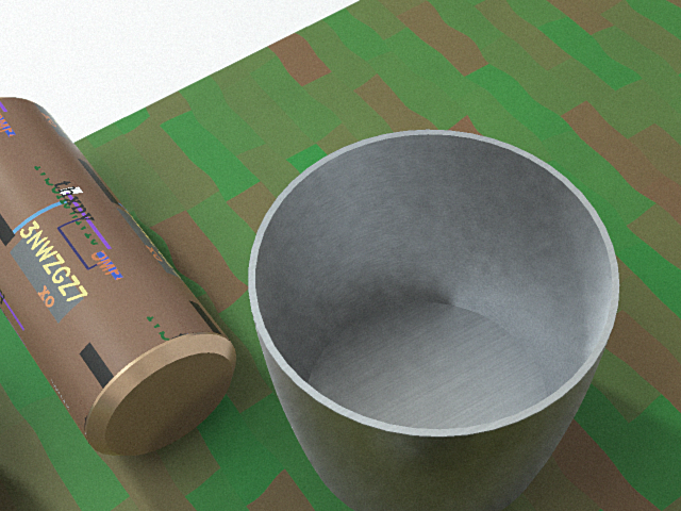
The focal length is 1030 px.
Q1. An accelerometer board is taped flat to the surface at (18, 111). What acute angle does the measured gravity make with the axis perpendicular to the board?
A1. 32°.

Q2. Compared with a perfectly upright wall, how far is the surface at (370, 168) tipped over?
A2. 2°.

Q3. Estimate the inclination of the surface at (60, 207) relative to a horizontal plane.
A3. 11°.

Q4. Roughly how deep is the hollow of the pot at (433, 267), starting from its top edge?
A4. 8.2 cm.

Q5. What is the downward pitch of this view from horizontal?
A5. 54°.

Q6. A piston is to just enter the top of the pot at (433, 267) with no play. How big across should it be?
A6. 9.7 cm.

